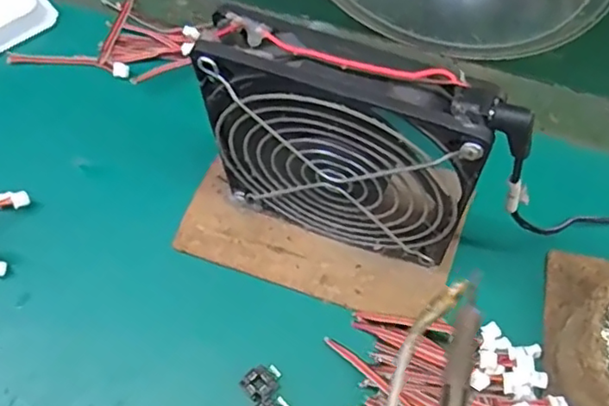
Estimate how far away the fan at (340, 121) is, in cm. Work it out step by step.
Edge pixels: (190, 58), (522, 169)
Actual span ~ 15.9 cm
Span in the image = sqrt((522 - 190)**2 + (169 - 58)**2) = 350 px
Focal length ~ 600 px
Distance from the camera = focal length * actual span / span in the image = 600 * 15.9 / 350 = 27.3 cm
